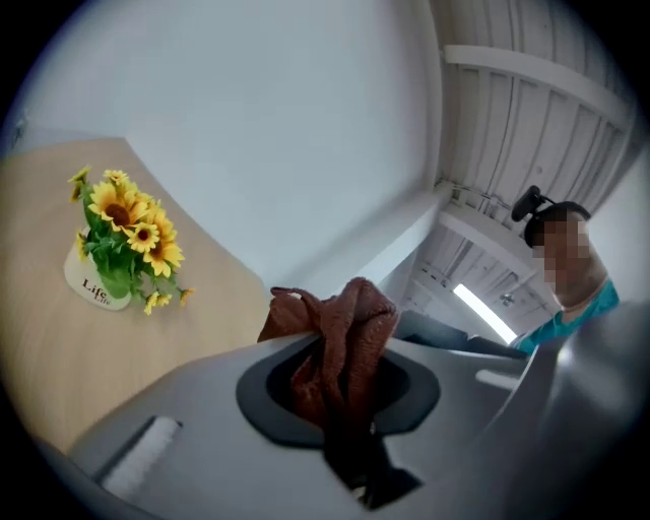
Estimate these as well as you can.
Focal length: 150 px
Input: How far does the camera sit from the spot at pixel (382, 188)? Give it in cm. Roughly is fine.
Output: 109 cm
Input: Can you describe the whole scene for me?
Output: This is a fisheye view of an indoor room with pale walls and a white beamed ceiling. A pot of yellow flowers sits on a light wooden surface at the left, and a bunched reddish-brown cloth is in the middle, by a dark opening in a grey surface. At the right, a person in a teal top with something black on their head is partly visible, with their face blurred out.
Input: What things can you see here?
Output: I can see a pot of yellow flowers, a light wooden surface, a reddish-brown cloth, a grey surface with a dark opening, a person in a teal top, and a white ceiling with a bright light.
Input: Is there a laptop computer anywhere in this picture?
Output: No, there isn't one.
